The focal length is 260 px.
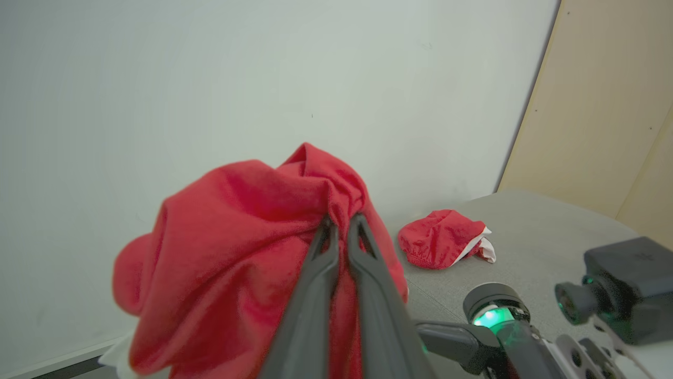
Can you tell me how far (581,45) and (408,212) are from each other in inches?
50.65

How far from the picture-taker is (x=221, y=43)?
1.657 feet

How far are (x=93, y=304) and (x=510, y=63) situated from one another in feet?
5.889

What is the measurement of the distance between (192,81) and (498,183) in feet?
5.993

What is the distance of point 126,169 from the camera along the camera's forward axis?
0.487 metres

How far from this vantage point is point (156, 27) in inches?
17.19

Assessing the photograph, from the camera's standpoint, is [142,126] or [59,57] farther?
[142,126]

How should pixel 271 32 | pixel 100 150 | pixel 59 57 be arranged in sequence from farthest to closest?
pixel 271 32
pixel 100 150
pixel 59 57

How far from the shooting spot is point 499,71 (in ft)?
3.918

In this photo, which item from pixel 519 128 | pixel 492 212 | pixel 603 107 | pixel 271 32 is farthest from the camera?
pixel 519 128

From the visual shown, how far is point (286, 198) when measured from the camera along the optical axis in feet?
0.306

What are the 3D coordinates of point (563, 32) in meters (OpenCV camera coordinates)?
(1.225, -0.911, 1.302)

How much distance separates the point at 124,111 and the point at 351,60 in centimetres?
53.8

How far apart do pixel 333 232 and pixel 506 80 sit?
1.582m

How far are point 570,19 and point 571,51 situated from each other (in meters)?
0.164

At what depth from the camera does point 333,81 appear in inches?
27.00

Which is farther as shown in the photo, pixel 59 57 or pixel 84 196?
pixel 84 196

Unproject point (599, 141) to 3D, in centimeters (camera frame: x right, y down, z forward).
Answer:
(134.8, -30.8, 124.9)

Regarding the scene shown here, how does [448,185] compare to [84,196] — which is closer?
[84,196]

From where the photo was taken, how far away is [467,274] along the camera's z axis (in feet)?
1.717

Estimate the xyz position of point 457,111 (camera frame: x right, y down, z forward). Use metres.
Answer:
(0.519, -0.385, 1.093)

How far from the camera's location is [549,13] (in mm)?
1304

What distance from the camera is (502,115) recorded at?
1.375 meters
